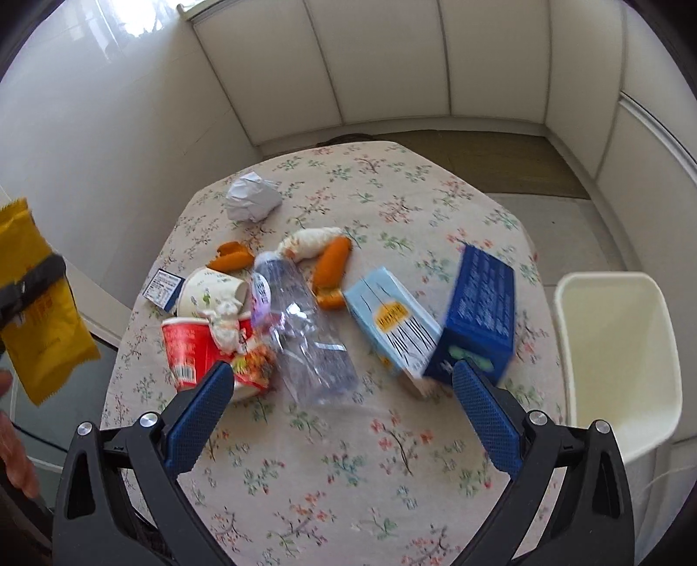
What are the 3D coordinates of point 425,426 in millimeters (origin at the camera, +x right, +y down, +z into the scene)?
(70, 118, 201)

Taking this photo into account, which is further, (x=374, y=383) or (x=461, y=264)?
(x=374, y=383)

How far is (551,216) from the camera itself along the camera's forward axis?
565 mm

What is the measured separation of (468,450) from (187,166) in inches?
35.39

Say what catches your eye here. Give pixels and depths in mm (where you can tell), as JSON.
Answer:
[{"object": "crushed clear bottle", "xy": [305, 335]}, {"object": "crumpled paper ball", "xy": [251, 196], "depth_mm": 336}, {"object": "red noodle cup", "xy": [205, 353], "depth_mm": 241}, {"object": "white bin", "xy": [619, 348]}, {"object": "paper cup", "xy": [209, 296], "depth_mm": 288}, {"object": "pale blue carton", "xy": [392, 322], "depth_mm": 225}]

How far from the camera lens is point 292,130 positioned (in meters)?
0.913

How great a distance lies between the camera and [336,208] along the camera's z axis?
35.5cm

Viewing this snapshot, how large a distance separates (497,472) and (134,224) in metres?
0.784

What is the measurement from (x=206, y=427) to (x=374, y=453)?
0.169m

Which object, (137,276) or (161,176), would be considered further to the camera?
(161,176)

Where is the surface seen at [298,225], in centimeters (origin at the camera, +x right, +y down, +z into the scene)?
(-6.1, -8.5, 35.5)

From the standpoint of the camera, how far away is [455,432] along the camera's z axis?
0.626 feet

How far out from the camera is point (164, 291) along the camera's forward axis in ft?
1.130

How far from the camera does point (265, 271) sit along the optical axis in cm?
26.7

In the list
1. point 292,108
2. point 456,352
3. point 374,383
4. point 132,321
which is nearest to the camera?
point 456,352

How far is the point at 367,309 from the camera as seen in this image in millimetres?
237

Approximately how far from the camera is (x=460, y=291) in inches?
7.30

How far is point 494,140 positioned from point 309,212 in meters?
0.865
